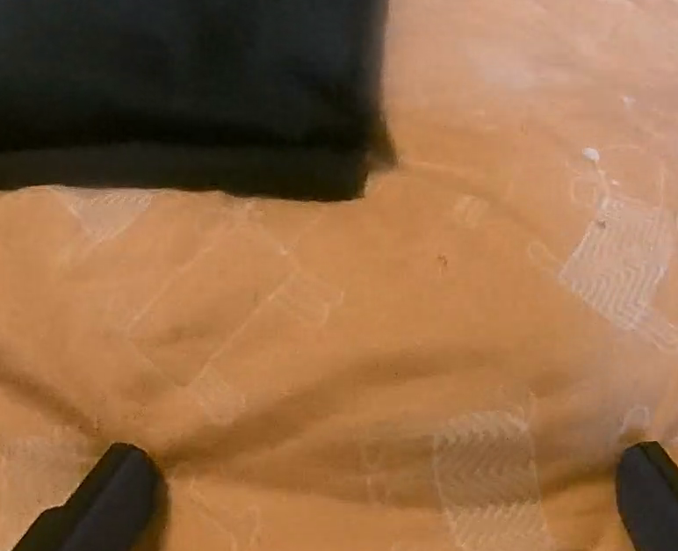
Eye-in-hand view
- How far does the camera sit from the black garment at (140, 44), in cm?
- Approximately 15.3 centimeters.
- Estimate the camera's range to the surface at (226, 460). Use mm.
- Looks like 100 millimeters.
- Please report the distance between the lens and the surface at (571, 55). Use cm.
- That's 18.3 centimeters.
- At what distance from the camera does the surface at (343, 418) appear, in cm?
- 10.1 centimeters from the camera.
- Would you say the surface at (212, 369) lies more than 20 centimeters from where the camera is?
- No.
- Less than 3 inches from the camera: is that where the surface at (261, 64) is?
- No.
